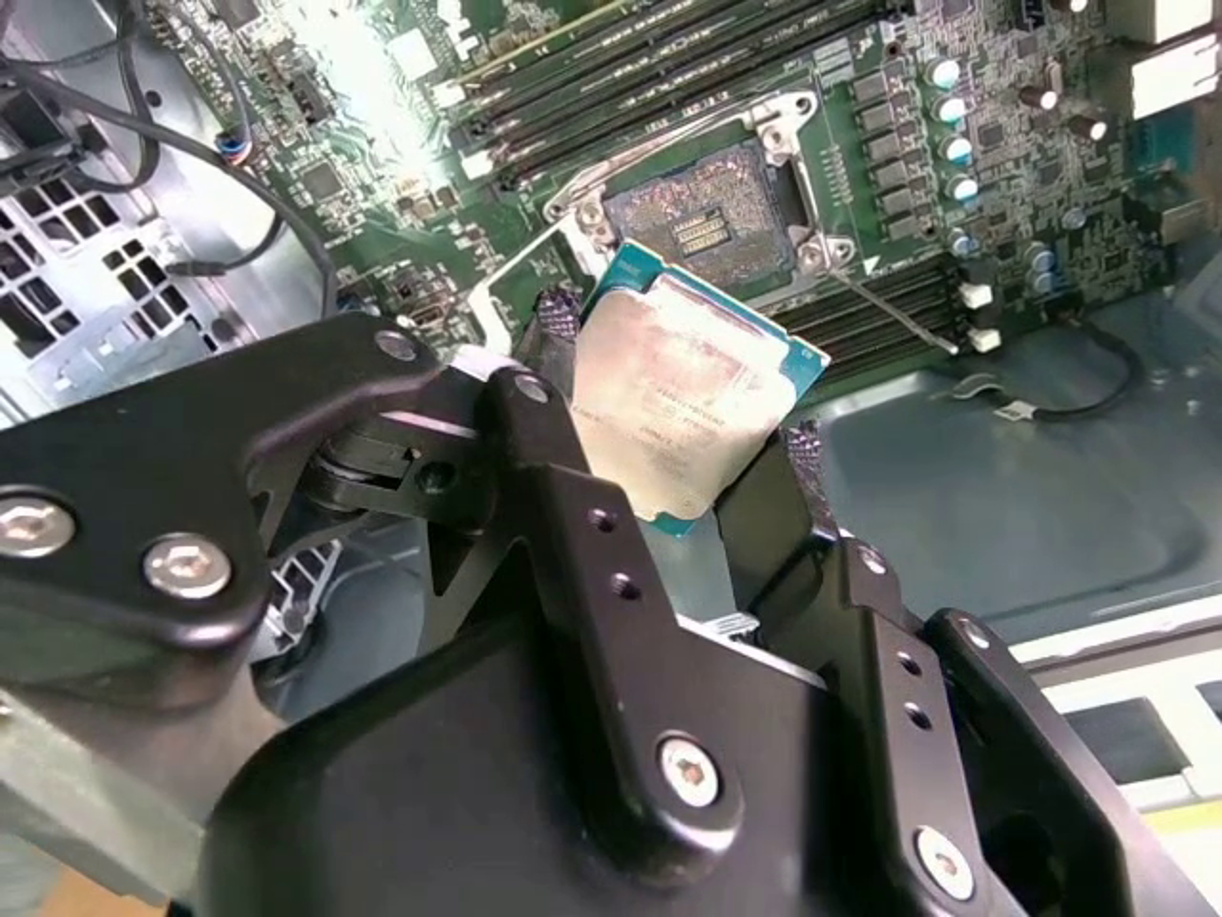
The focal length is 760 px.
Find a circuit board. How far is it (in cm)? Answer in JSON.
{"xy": [464, 144], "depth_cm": 25.1}
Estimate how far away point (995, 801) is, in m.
0.095
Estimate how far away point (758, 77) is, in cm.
25.1
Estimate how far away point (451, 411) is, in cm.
10.7
